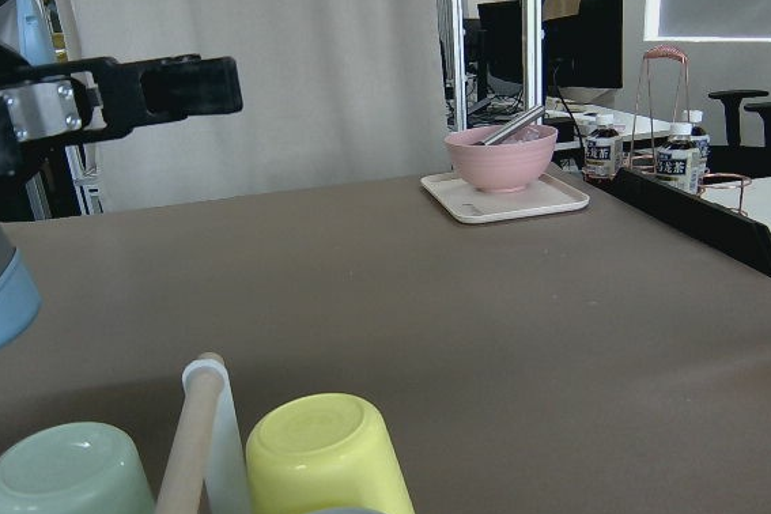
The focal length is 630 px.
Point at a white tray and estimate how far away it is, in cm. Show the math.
Pixel: (547, 195)
Endpoints: (435, 198), (587, 200)
Size in the image = √((587 - 435)² + (200 - 198)²) = 152 px
Physical size ≈ 24.9 cm
Depth = focal length × physical size / size in the image = 630 × 24.9 / 152 = 103.2 cm
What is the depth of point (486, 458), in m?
0.465
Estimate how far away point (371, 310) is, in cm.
72.9
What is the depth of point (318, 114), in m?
1.867
